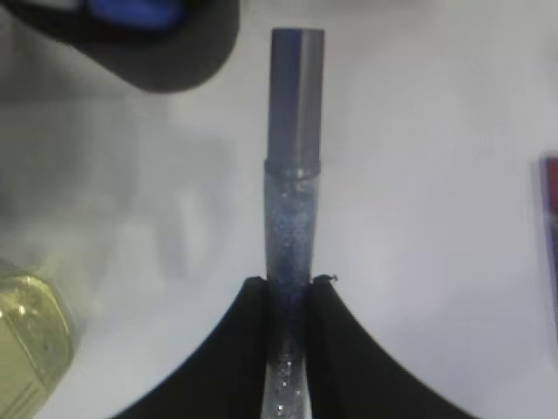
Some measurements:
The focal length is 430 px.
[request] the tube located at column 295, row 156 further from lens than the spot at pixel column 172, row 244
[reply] No
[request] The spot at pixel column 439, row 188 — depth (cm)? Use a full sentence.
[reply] The depth of the spot at pixel column 439, row 188 is 25.0 centimetres.
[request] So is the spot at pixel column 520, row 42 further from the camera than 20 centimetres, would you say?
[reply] Yes
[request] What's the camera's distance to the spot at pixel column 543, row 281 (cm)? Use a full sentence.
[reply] The estimated depth of the spot at pixel column 543, row 281 from the camera is 26.5 centimetres.
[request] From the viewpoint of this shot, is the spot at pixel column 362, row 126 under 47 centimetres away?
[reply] Yes
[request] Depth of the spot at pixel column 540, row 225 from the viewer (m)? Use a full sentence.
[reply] The range from the camera to the spot at pixel column 540, row 225 is 0.260 metres.
